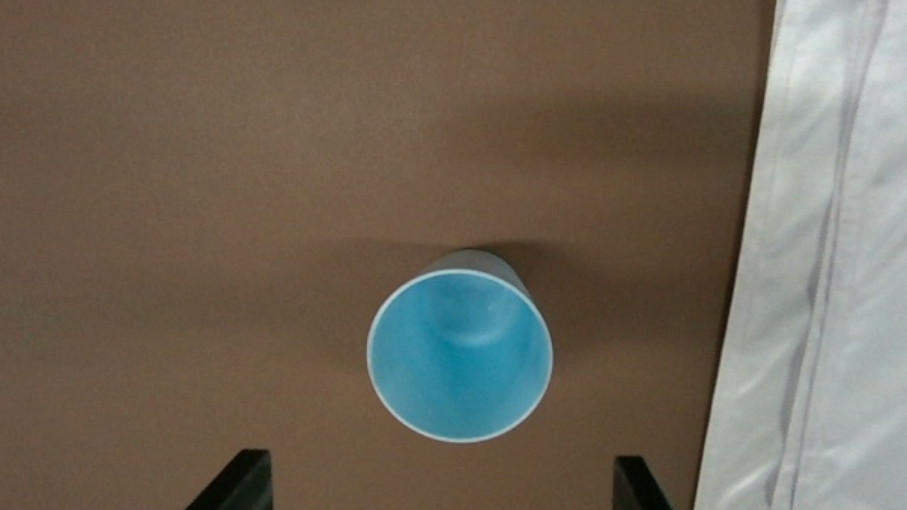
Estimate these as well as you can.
How far is the cloth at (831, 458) displaced sideways from the gripper fingers, in m? Answer: 0.209 m to the right, approximately.
Moving forward 0.35 m along where it's aimed, does the hand stay short of the light blue tapered cup? Answer yes or no. Answer: No
In the end effector frame, what up/down move lines me up with the light blue tapered cup, in m? Answer: Looks like 0.003 m up.
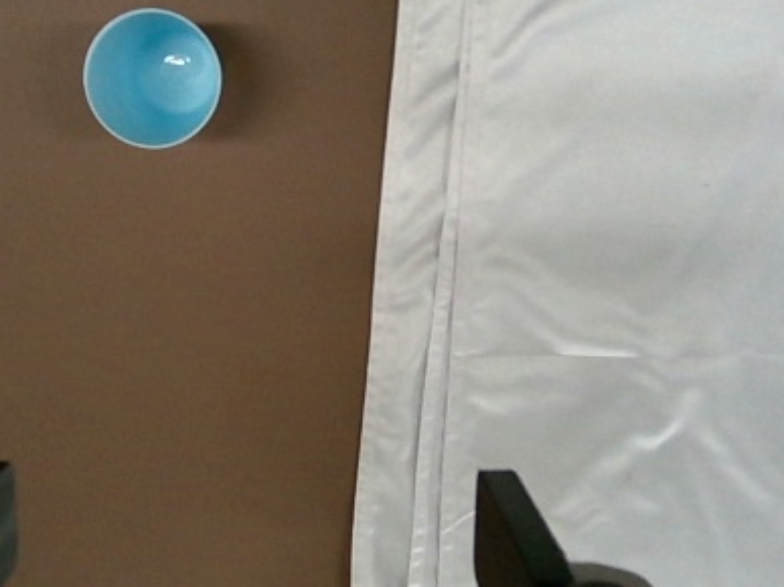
How far is the cloth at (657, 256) displaced sideways from the gripper fingers, in m? Answer: 0.252 m to the right, approximately.
Moving forward 0.56 m along where it's aimed, does the hand stay short of the cloth? Answer yes or no. Answer: No
In the end effector frame, what up/down move lines me up with the blue cup, in m? Answer: Looks like 0.122 m up.
